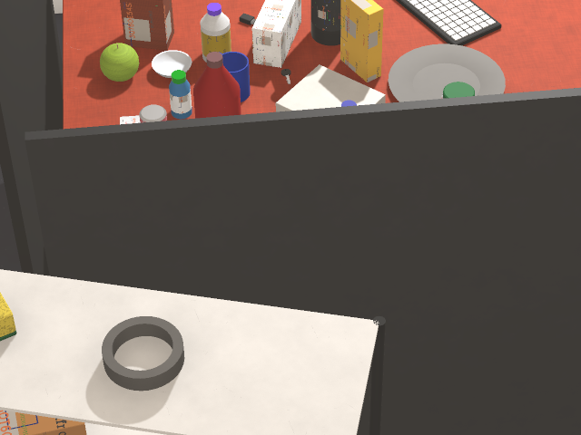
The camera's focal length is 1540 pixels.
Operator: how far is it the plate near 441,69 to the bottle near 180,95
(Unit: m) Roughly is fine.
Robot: 0.6
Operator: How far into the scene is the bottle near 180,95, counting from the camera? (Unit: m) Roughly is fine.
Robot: 3.1
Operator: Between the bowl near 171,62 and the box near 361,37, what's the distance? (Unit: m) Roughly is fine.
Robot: 0.4
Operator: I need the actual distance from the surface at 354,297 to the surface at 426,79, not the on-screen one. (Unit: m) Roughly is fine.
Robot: 0.6
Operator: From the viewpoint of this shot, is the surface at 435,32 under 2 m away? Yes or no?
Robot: No
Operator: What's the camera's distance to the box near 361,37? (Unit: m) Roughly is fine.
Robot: 3.2
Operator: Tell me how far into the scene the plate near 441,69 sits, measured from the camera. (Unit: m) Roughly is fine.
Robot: 3.3
